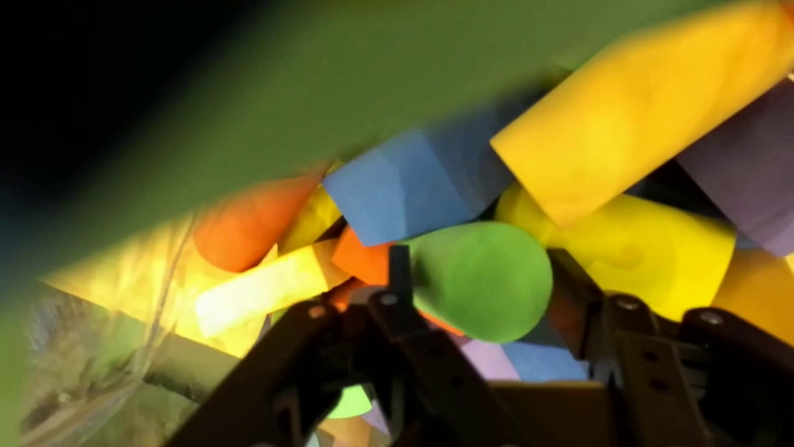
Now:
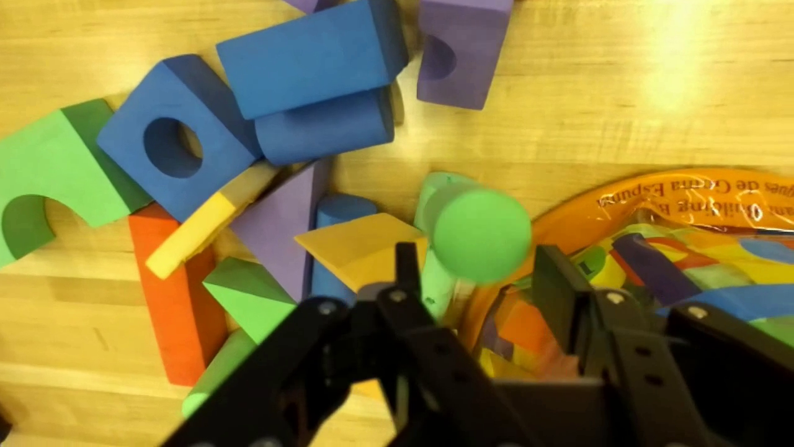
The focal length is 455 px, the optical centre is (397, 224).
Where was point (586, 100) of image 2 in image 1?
out of view
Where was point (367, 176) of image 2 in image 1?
out of view
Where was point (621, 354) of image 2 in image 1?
on the gripper
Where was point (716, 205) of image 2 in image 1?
out of view
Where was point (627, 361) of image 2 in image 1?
on the gripper
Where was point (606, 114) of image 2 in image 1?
out of view
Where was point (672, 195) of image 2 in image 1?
out of view
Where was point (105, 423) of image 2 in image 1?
out of view
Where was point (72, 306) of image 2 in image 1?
out of view
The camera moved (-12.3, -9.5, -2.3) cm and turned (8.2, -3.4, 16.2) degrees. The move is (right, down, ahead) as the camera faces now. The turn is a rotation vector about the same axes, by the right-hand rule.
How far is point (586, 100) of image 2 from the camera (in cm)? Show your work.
In image 1: out of view, so can't triangulate
Depth ~ 26.3 cm
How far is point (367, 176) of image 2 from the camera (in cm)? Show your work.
In image 1: out of view, so can't triangulate
Depth ~ 30.3 cm
